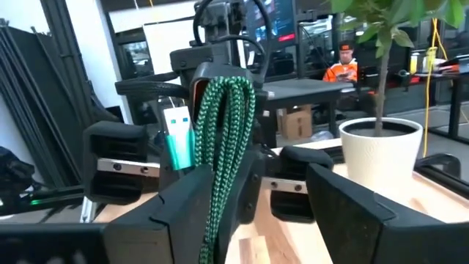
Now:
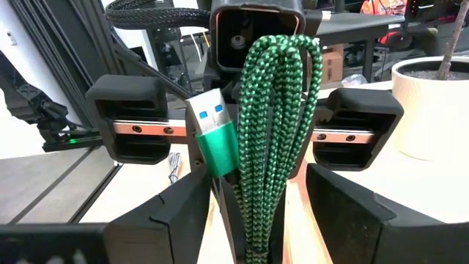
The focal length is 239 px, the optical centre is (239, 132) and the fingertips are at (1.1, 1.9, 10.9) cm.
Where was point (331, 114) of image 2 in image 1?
[281, 166]
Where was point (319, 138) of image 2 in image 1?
[272, 186]
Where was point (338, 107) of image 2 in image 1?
[286, 161]
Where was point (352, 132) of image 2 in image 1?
[298, 182]
